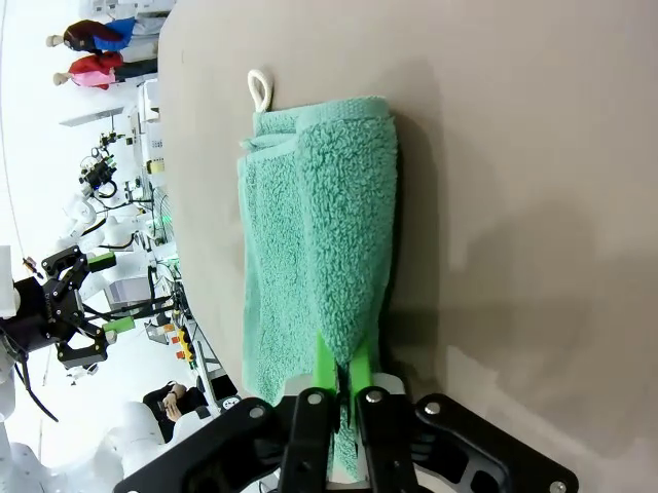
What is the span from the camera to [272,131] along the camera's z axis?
0.708 feet

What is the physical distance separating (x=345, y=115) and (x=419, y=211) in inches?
1.94

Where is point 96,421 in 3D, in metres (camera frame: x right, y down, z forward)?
(-2.257, 1.618, 2.823)

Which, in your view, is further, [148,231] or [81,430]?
[81,430]

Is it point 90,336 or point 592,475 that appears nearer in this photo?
point 592,475

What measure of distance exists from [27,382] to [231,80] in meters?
0.40

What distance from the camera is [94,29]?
2987 mm

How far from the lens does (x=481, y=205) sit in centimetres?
12.0

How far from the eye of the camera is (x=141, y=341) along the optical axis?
330.9cm

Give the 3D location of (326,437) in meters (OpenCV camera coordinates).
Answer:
(-0.001, 0.046, 0.086)

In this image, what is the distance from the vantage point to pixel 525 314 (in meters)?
0.11

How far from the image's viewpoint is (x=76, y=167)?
4.02 metres

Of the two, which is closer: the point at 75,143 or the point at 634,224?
the point at 634,224

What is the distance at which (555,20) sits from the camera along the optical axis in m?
0.08

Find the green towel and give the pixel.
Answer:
(309, 237)

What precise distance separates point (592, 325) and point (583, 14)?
9.0 cm

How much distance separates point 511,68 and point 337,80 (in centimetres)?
9.5

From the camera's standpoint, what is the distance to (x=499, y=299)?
121 mm
